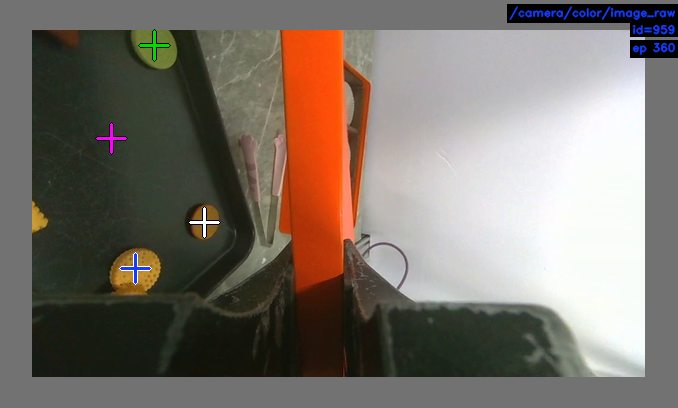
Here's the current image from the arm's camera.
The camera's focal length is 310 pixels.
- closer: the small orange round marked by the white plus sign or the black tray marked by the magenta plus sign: The black tray
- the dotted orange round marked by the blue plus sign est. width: 5 cm
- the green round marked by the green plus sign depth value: 30 cm
